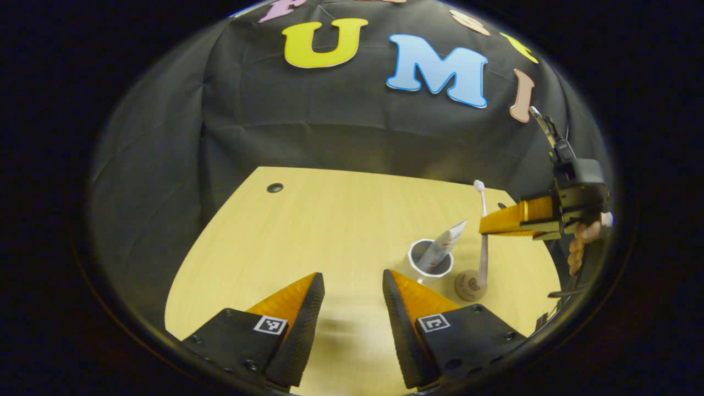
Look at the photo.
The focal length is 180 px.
Input: What is the Euclidean distance between the worktop located at column 330, row 220 and the point at column 445, row 229, in centimetres? Answer in a sentence. Write "N/A" for anything that's not in the picture.
Output: distance from the worktop located at column 330, row 220 to the point at column 445, row 229 is roughly 33.4 centimeters
Input: What depth does the camera see the point at column 353, row 104 at, in centimetres? Answer in a sentence.
Output: The distance from the camera to the point at column 353, row 104 is 57.1 centimeters.
Input: Find the toothpaste. Give the pixel, then the depth in centimetres. Write "N/A" for anything that's not in the picture.
Output: column 444, row 248, 23.0 centimeters
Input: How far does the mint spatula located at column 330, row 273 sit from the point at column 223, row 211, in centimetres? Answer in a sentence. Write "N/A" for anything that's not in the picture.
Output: N/A
Input: Depth check: which is nearer the camera, the point at column 430, row 176 or the point at column 320, row 230? Answer in a sentence.
Output: For the point at column 430, row 176 versus the point at column 320, row 230, closer to the camera is the point at column 320, row 230.
